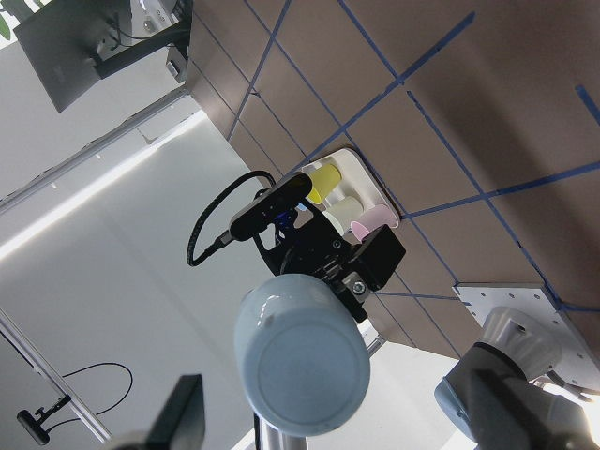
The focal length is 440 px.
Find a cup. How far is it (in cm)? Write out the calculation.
Location: (380, 215)
Endpoints: (351, 230), (393, 213)
Size in the image = √((393 - 351)² + (230 - 213)²) = 45 px
Physical size ≈ 10.3 cm
Distance from the camera = focal length · physical size / size in the image = 440 · 10.3 / 45 = 100.7 cm
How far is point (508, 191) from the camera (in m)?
0.689
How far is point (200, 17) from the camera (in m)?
1.075
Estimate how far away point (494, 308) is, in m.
0.908
